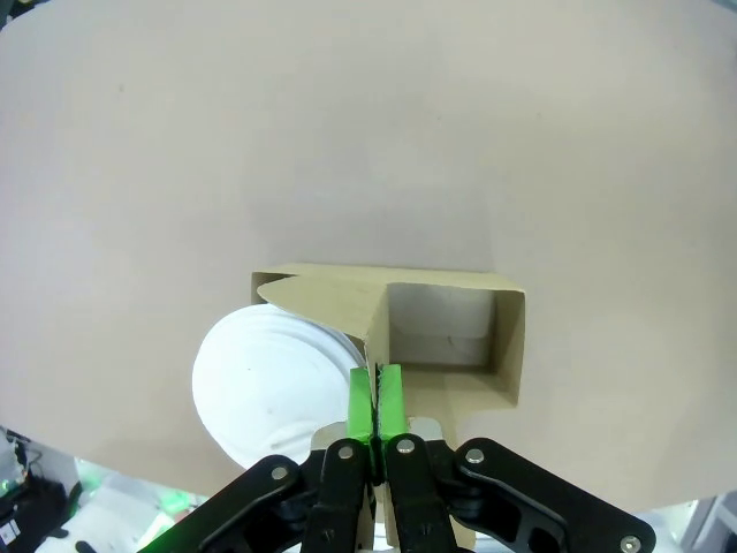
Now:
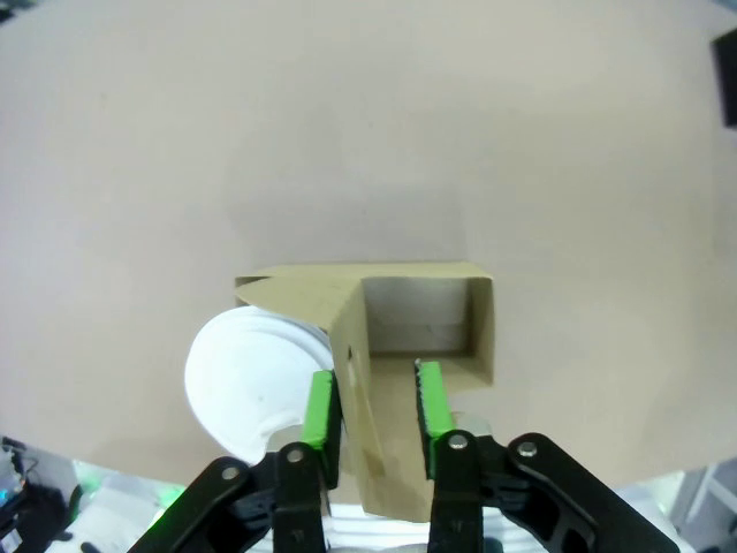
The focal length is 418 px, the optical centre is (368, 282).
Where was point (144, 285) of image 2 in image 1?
[156, 283]
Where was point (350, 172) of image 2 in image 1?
[376, 176]
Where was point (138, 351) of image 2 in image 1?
[147, 351]
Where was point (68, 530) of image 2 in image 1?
[64, 527]
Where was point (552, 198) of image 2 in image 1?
[583, 212]
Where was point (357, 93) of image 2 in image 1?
[386, 95]
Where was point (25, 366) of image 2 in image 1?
[31, 359]
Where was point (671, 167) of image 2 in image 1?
[704, 185]
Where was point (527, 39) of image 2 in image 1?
[562, 47]
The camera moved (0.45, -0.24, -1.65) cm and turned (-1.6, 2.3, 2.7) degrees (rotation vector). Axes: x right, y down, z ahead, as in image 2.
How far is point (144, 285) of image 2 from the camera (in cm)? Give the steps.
In image 1: (156, 283)
Lens distortion: too large to triangulate
Estimated depth ~ 38.1 cm
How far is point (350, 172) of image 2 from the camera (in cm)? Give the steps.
In image 1: (376, 176)
Lens distortion: small
With the camera's turn undone = (376, 176) rotated by (1.6, -2.3, -2.7) degrees = (354, 164)
Parallax in y = 164 - 172 = -8 px, too small to triangulate
Estimated depth ~ 36.1 cm
